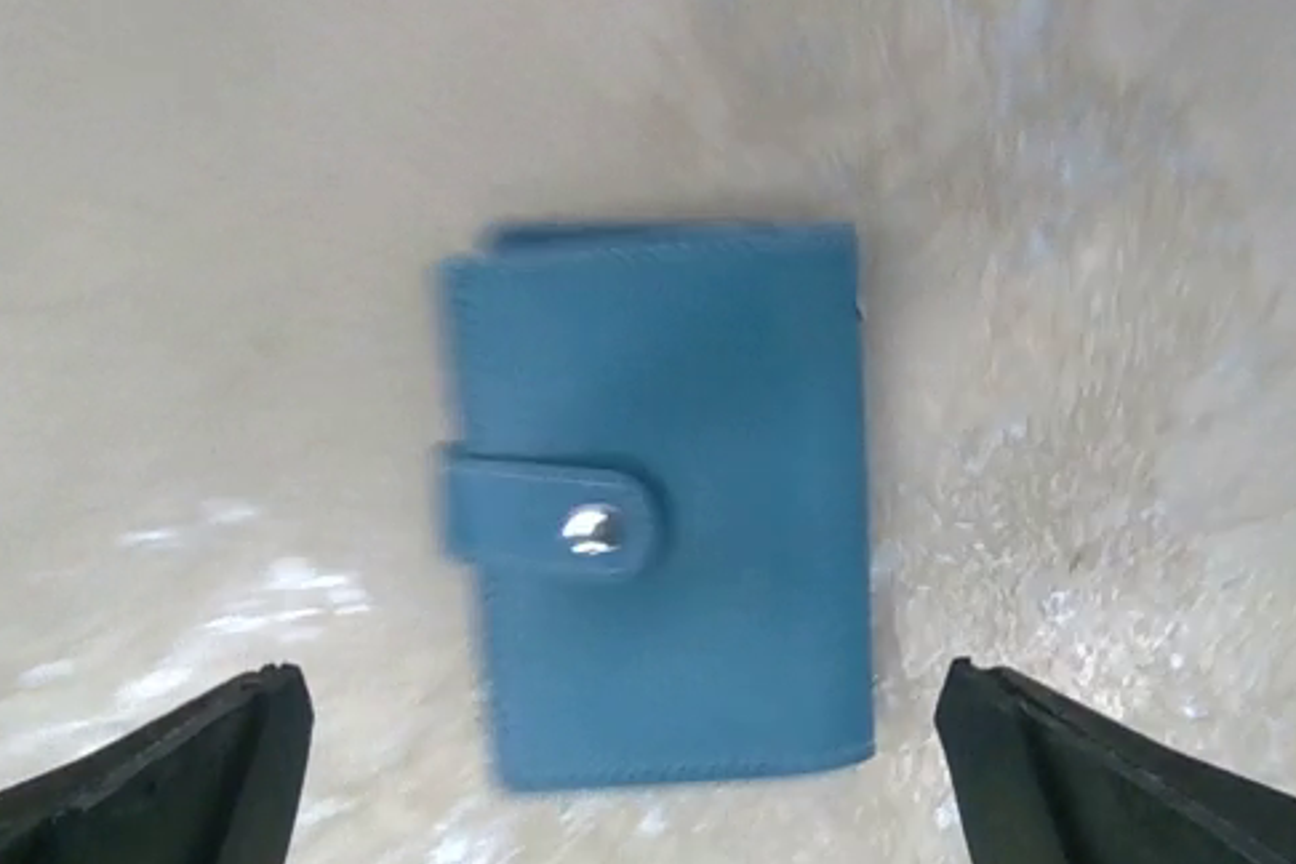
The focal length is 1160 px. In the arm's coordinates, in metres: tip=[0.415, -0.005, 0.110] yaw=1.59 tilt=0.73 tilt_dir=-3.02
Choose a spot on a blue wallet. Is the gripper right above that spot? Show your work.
Blue wallet: at (657, 353)
Where the gripper would land: (664, 560)
Offset right in the image: about -0.002 m
Offset up in the image: about 0.040 m
Image right, in the arm's axes = (cos(yaw), sin(yaw)) = (cos(1.59), sin(1.59)) = (-0.019, 1.000)
Image up, in the arm's axes = (-sin(yaw), cos(yaw)) = (-1.000, -0.019)
Move = offset right * image right + offset up * image up = -0.002 * (-0.019, 1.000) + 0.040 * (-1.000, -0.019) = (-0.040, -0.003) m
Target = tip + move = (0.415, -0.005) + (-0.040, -0.003) = (0.375, -0.008) m
Length of the move = sqrt((-0.040)^2 + (-0.003)^2) = 0.040 m
Lined up (within 0.02 m)? 0.040 >= 0.02, so no
